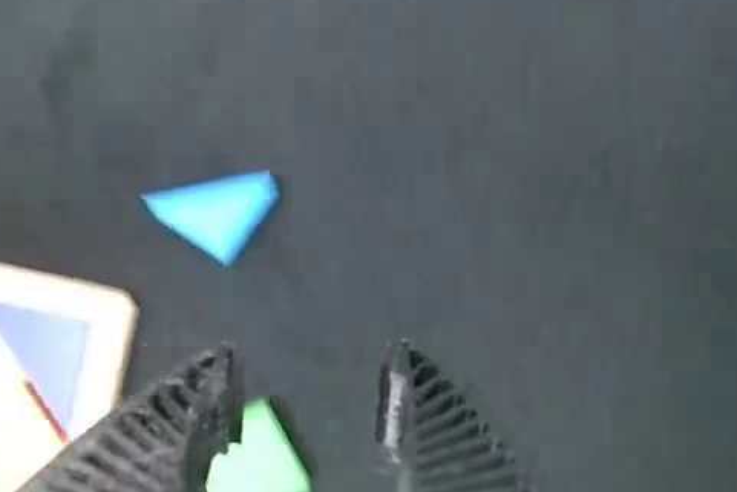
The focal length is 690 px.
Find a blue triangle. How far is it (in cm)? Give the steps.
Pixel: (215, 209)
Opposite edges: (208, 182), (225, 266)
Span in pixels = √((225 - 208)² + (266 - 182)²) = 86 px
Actual span ≈ 3.2 cm
Depth = focal length × actual span / span in pixels = 690 × 3.2 / 86 = 25.7 cm
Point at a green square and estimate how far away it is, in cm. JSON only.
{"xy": [259, 474], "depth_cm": 26.1}
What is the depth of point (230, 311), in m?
0.262
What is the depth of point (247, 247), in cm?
26.0
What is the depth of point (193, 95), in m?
0.256
